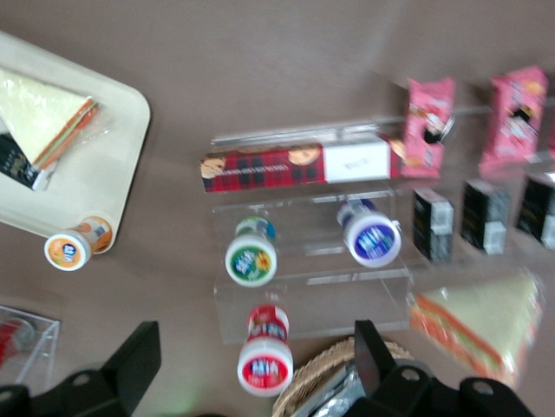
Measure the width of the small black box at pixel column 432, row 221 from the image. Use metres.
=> Around 0.048 metres.
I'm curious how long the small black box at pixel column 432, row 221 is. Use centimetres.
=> Around 8.1 centimetres.
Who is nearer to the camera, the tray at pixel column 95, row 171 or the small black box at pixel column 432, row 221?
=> The small black box.
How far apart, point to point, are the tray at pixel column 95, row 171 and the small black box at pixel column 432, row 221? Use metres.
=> Around 0.472 metres.
